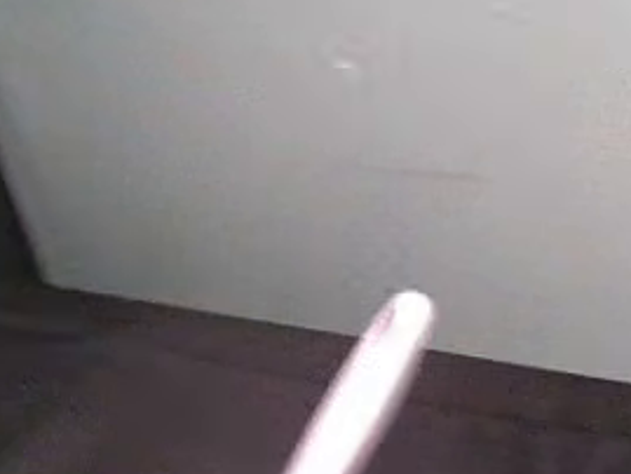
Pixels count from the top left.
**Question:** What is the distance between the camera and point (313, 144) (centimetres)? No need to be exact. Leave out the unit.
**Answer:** 82

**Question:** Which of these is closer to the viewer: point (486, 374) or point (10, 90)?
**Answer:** point (486, 374)

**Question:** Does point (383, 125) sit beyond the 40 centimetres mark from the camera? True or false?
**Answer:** True

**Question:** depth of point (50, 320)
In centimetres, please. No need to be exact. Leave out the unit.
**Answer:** 55

